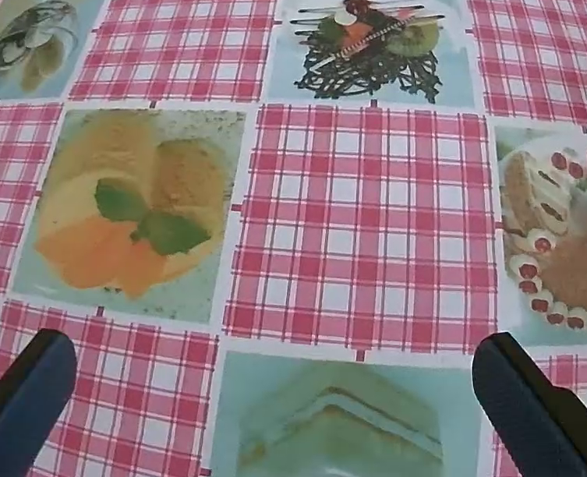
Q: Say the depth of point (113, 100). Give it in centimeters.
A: Approx. 26 cm
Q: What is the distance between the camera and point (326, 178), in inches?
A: Approx. 9 in
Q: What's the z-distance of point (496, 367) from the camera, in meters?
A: Approx. 0.09 m
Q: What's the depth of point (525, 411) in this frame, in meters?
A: Approx. 0.08 m
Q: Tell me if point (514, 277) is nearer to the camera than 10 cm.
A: No
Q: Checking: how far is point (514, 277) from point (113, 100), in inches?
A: Approx. 9 in
